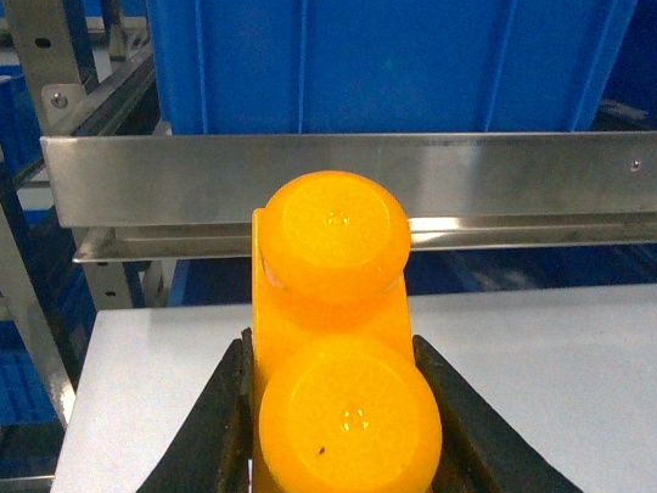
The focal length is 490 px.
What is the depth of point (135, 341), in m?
0.422
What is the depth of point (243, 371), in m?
0.083
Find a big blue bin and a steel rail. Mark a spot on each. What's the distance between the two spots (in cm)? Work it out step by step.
Big blue bin: pixel (396, 38), depth ≈ 31.8 cm
Steel rail: pixel (406, 171), depth ≈ 35.5 cm
Difference across the image ≈ 8.3 cm
Depth difference = 35.5 - 31.8 = 3.7 cm
Straight-line distance = √(difference across the image² + depth difference²) = √(8.3² + 3.7²) = 9.1 cm
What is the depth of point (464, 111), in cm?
34.8
